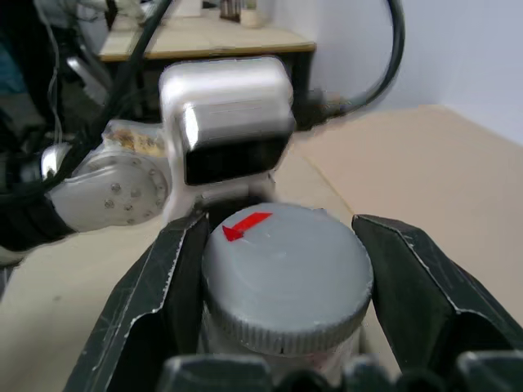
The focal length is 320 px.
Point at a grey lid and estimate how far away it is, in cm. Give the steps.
Location: (289, 285)
Opposite edges: (204, 279), (373, 279)
Span in the image = 373 - 204 = 169 px
Real span ~ 4.3 cm
Distance = focal length * real span / span in the image = 320 * 4.3 / 169 = 8.1 cm
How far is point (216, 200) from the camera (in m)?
0.155
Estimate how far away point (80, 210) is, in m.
0.194
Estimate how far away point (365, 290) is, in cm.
8.0
